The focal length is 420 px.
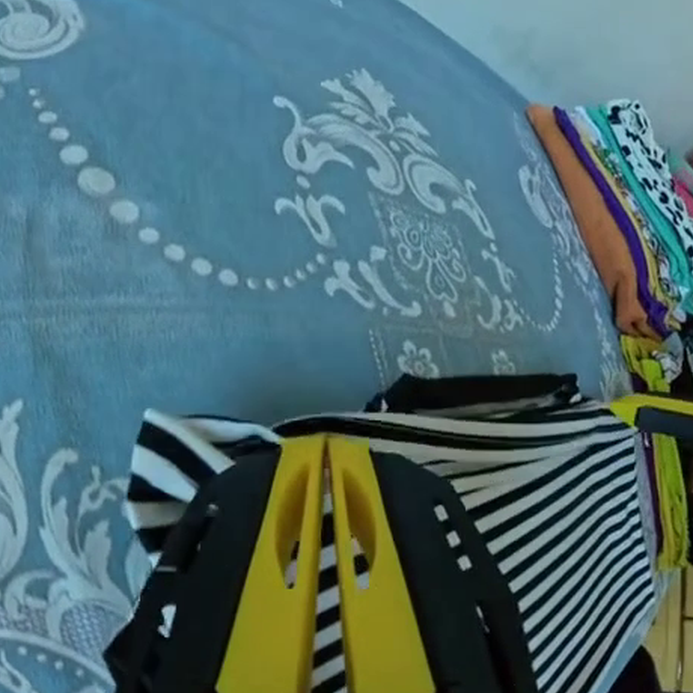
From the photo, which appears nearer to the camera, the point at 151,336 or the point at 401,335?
the point at 151,336

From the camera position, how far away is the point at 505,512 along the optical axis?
18.47 inches

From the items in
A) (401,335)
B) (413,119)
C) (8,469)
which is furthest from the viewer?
(413,119)

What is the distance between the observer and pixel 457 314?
0.567 m

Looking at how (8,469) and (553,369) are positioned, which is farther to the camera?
(553,369)

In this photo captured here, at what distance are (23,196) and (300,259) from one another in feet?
0.852

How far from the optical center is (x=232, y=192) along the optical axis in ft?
1.324

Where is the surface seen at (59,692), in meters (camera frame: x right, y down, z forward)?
(-0.192, 0.213, 0.171)

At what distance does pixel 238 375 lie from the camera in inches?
13.51

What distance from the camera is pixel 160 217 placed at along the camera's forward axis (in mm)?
348

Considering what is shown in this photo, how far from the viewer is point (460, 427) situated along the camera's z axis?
17.20 inches

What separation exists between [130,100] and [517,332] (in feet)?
1.993

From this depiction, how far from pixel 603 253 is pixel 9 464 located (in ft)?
4.154

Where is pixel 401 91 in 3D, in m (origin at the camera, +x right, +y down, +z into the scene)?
(0.097, -0.452, 0.692)

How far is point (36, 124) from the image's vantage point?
0.989 ft

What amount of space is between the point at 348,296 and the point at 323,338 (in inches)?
2.52

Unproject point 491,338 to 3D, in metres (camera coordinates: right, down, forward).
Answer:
(0.210, -0.018, 0.605)

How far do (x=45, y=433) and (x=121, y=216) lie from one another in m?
0.188

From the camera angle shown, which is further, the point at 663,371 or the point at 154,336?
the point at 663,371

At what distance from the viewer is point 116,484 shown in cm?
25.5

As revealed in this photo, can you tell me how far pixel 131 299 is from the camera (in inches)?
12.18

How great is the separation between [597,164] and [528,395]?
86.9 centimetres

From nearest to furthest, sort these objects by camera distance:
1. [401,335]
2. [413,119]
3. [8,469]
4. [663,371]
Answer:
[8,469] < [401,335] < [413,119] < [663,371]
